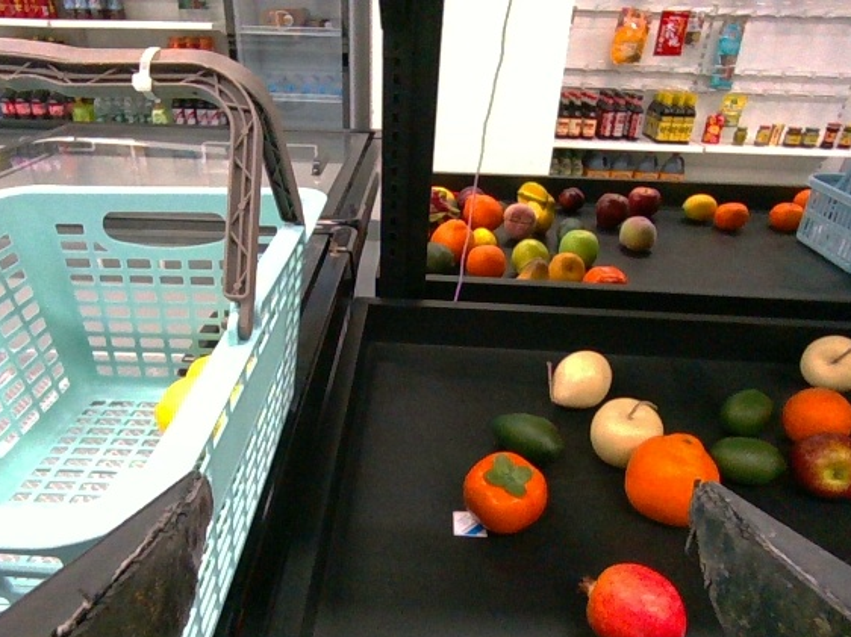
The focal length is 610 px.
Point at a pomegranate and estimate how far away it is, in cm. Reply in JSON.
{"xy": [636, 612], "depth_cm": 48.9}
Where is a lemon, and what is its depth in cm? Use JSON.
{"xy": [701, 205], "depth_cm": 158.1}
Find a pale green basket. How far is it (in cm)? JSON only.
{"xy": [55, 329], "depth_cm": 52.5}
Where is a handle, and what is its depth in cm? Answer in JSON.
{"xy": [21, 64], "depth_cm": 28.0}
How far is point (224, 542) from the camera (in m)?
0.343
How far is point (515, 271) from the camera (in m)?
1.269
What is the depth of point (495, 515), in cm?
61.7
